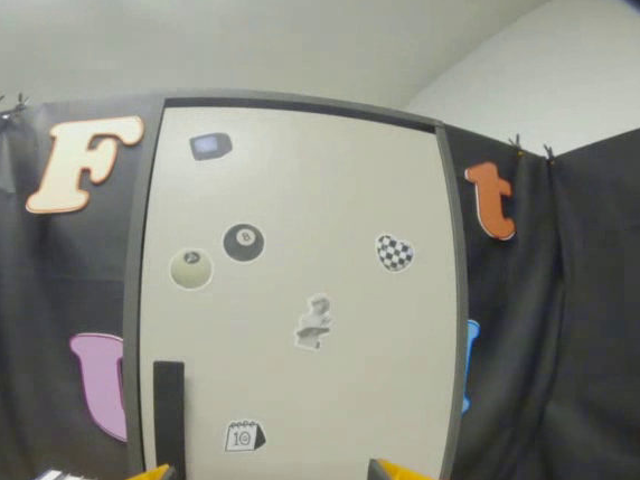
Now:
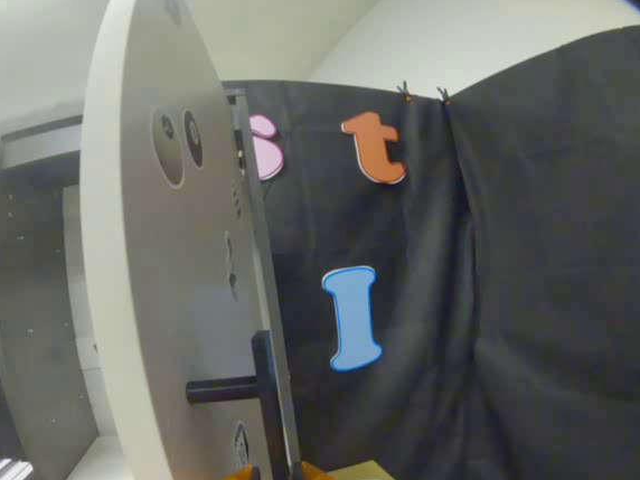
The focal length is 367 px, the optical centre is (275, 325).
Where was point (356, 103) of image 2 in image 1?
[474, 151]
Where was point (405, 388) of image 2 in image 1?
[484, 441]
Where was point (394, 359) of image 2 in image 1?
[479, 413]
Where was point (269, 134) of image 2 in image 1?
hidden
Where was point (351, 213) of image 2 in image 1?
hidden
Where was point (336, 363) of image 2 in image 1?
hidden
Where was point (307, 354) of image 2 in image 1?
hidden
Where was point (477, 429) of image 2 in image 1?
out of view
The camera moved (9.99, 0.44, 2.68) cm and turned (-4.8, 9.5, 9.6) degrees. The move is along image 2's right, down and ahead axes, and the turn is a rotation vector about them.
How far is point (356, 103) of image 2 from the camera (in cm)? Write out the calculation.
Match in image 1: (474, 151)
Lens distortion: too large to triangulate
Depth ~ 79.2 cm
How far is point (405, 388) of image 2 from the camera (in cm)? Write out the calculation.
Match in image 1: (484, 441)
Lens distortion: too large to triangulate
Depth ~ 90.7 cm
